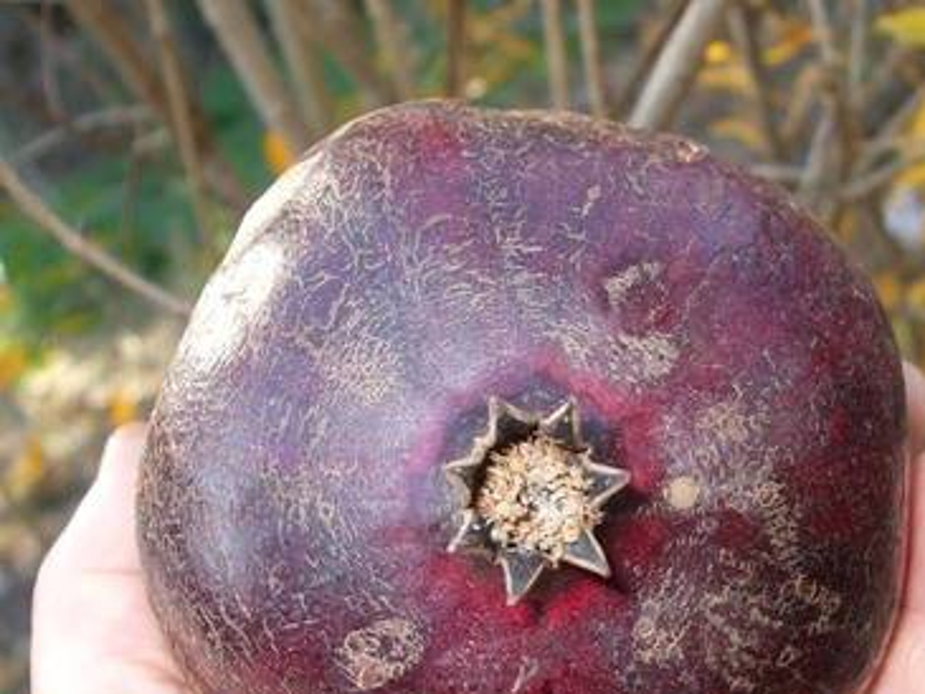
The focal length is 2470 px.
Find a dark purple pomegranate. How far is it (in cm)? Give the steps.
Position in the image: (528, 485)
Edges: (201, 310), (870, 667)
Apparent size = √((870 − 201)² + (667 − 310)²) = 758 px
Physical size ≈ 10.8 cm
Depth = focal length × physical size / apparent size = 2470 × 10.8 / 758 = 35.2 cm
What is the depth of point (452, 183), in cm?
35.7
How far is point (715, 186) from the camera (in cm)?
36.7
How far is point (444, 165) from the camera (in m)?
0.360
